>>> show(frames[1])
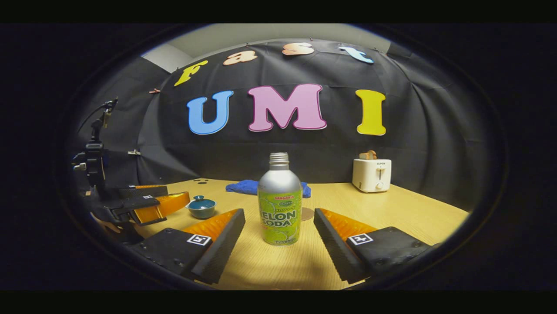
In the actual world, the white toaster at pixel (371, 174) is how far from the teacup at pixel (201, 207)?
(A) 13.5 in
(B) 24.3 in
B
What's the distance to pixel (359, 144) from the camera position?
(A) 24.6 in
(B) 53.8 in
A
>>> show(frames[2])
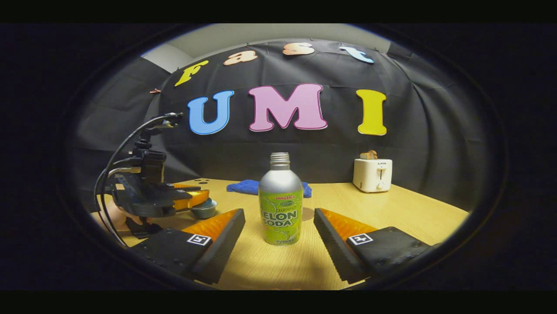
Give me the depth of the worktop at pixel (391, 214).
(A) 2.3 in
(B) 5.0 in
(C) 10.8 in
C
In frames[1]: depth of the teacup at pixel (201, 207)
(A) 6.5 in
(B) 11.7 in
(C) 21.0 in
B
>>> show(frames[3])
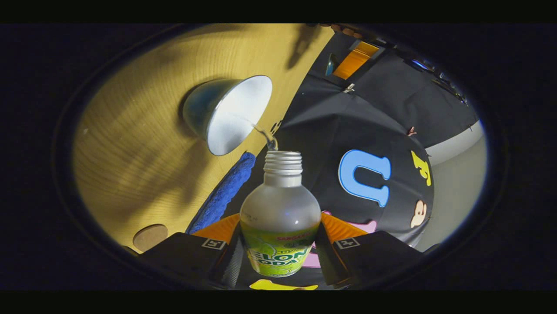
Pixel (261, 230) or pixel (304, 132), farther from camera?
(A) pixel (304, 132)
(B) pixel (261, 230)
A
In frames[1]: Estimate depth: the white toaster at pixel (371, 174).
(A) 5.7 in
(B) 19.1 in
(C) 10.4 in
B
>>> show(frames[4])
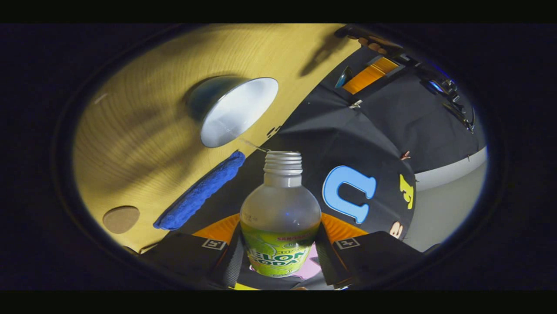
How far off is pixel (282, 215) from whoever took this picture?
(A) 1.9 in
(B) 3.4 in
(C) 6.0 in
B
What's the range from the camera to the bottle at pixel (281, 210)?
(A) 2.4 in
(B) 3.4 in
B
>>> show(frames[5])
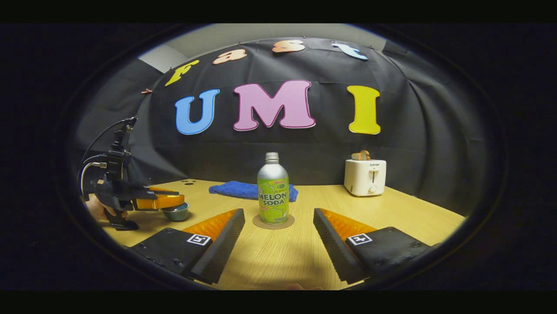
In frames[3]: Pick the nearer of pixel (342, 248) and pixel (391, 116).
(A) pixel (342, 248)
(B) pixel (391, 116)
A
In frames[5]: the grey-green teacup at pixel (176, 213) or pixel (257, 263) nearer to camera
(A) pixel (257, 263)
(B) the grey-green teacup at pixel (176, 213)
A
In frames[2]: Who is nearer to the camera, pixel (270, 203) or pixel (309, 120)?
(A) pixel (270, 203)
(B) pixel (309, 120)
A
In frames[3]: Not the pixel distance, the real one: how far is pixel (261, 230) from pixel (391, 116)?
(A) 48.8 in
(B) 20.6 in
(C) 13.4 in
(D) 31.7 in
D
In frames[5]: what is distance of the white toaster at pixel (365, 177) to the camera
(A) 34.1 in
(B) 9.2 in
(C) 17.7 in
C
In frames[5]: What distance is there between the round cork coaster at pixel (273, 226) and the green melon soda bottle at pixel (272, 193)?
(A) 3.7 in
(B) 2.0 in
A
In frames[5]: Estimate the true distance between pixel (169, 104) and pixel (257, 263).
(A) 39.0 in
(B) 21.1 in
A
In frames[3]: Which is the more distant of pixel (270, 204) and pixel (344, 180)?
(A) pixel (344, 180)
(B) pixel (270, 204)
A
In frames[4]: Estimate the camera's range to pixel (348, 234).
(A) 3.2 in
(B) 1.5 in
A
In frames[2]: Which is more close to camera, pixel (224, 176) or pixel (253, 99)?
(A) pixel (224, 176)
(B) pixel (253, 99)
B
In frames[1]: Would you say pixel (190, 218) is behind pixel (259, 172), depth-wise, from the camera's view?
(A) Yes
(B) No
B
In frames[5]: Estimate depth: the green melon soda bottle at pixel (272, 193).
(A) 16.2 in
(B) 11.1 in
B
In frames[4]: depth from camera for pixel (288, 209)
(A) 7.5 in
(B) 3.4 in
B
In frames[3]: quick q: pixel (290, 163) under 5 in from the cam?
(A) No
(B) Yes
B
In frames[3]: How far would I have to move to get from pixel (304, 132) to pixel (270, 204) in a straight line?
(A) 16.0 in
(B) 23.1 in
B
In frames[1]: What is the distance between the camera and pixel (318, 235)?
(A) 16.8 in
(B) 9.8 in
B
